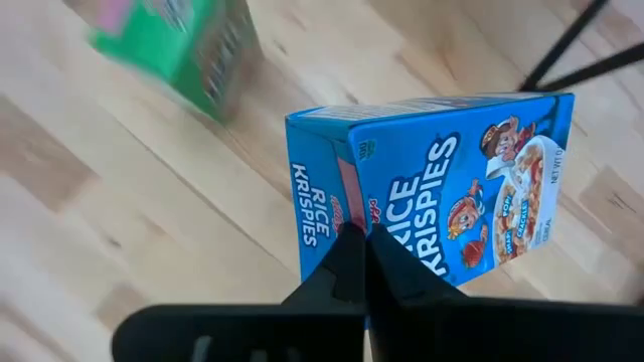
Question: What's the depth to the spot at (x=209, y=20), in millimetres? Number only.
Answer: 174

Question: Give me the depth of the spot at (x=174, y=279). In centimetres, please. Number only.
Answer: 27.6

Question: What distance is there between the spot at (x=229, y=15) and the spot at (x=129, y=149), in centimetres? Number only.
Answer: 15.3

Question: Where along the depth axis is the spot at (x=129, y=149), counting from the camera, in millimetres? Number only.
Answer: 274

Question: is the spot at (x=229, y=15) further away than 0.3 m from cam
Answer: No.

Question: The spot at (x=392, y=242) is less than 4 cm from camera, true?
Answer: No.

